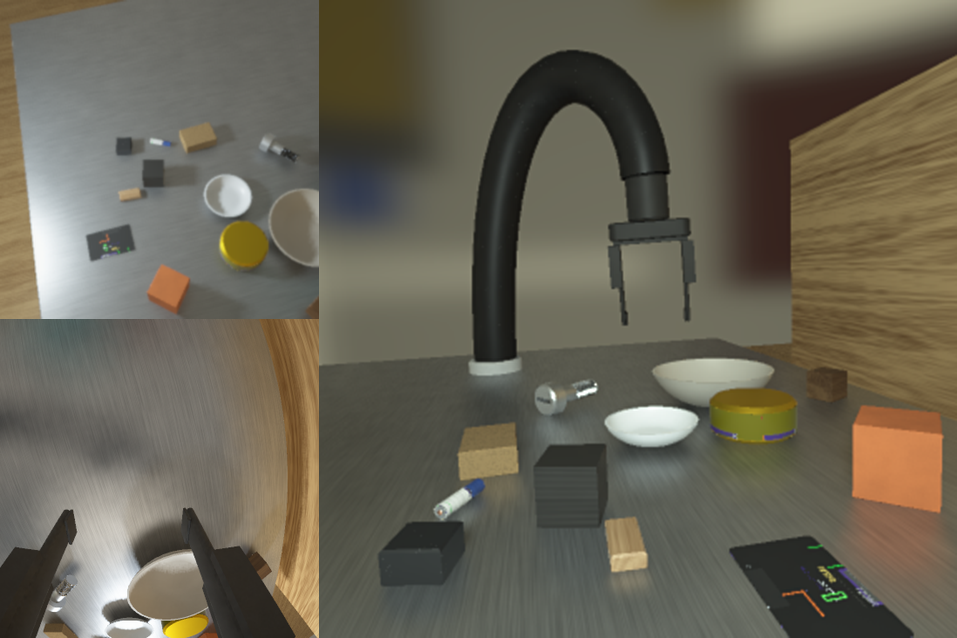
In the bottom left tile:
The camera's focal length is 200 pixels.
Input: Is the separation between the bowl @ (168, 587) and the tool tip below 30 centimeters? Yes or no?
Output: yes
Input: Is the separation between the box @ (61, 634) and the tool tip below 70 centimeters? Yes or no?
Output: yes
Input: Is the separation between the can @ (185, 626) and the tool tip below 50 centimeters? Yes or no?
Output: yes
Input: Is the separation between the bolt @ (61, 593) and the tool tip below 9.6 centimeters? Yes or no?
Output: no
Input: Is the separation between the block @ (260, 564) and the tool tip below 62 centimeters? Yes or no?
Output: yes
